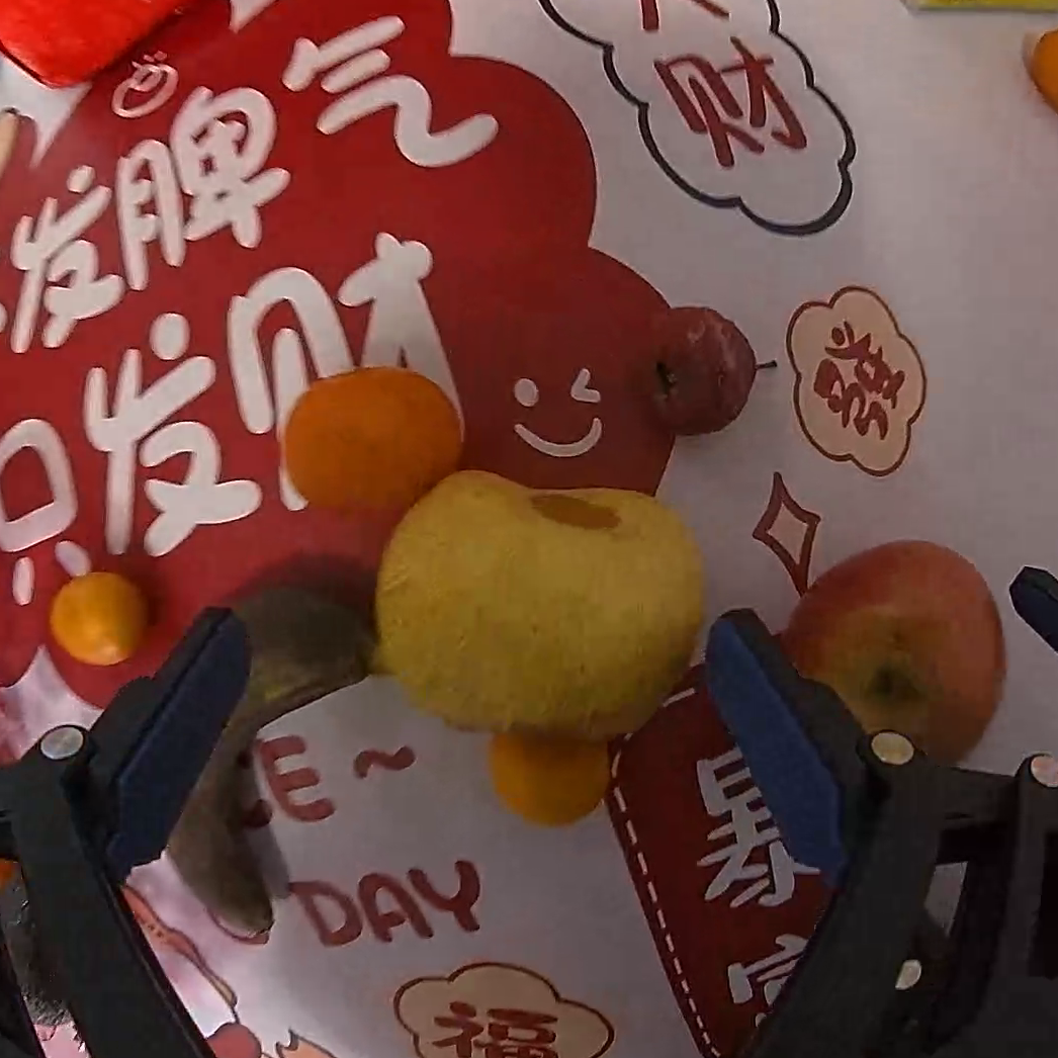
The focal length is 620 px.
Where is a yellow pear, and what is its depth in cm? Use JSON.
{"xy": [536, 603], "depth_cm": 10.6}
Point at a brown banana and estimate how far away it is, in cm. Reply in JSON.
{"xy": [273, 674], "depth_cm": 15.6}
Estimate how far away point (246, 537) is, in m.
0.187
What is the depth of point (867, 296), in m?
0.162
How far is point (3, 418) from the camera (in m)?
0.210
